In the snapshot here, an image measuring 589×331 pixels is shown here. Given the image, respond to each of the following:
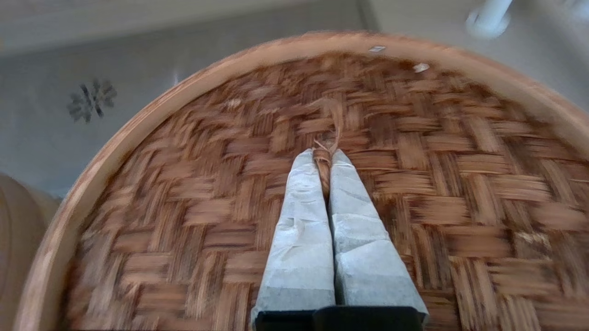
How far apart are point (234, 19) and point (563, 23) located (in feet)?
1.873

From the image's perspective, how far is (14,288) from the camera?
7.97 inches

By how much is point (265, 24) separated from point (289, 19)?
0.048m

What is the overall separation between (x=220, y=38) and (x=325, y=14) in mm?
209

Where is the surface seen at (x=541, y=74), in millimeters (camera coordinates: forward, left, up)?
(437, -365, 138)

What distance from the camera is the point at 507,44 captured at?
477 millimetres

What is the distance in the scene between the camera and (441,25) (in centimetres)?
52.4

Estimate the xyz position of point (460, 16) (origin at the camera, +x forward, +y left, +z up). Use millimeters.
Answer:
(528, -295, 271)

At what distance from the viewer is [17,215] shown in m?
0.224

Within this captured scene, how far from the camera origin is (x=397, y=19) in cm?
54.7

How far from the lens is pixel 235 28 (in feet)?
1.929

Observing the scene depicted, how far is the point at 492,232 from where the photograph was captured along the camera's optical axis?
5.30 inches

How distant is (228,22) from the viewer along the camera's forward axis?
1.958 feet

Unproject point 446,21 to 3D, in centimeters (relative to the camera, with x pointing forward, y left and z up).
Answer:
(52.7, -26.8, 26.1)

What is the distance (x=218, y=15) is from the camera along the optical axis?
60.3 cm
